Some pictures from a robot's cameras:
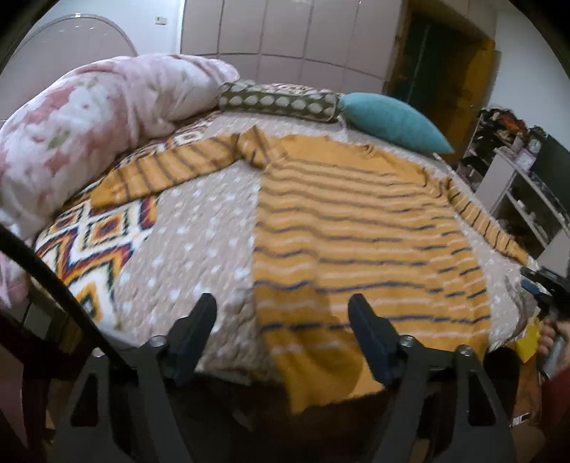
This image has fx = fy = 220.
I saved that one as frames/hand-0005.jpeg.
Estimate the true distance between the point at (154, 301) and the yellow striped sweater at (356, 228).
271 millimetres

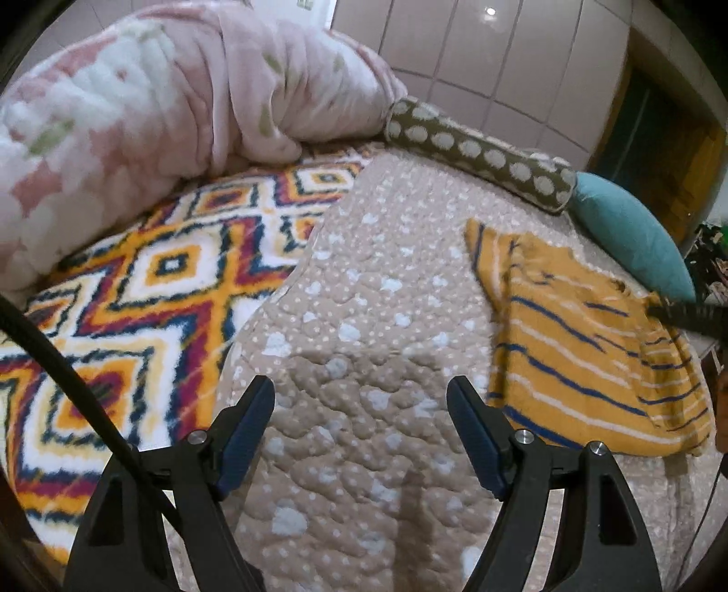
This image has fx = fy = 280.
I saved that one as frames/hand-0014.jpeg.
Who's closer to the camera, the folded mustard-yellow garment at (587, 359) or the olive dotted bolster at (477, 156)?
the folded mustard-yellow garment

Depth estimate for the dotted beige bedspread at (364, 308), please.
191 millimetres

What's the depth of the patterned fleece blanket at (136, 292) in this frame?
167 millimetres

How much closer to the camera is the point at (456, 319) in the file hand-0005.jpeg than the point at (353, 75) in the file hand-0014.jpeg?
129 millimetres

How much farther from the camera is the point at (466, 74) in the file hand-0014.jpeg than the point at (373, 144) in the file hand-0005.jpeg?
712 millimetres

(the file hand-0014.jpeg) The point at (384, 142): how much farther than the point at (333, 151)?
87 millimetres

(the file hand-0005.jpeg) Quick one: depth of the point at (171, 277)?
207 millimetres

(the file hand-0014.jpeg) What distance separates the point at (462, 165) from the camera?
472 millimetres

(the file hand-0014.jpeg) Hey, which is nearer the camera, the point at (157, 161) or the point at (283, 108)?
the point at (157, 161)

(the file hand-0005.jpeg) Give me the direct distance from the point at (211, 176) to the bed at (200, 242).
160 millimetres

